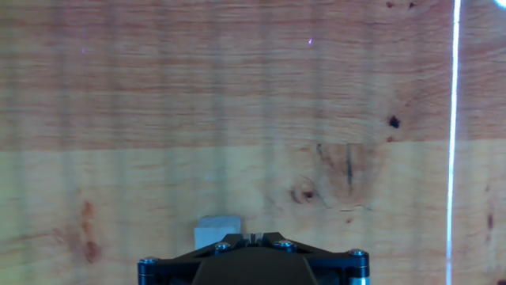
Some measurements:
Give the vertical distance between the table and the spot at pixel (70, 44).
It's 0.0cm up.
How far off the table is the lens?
It's 28.6cm up.
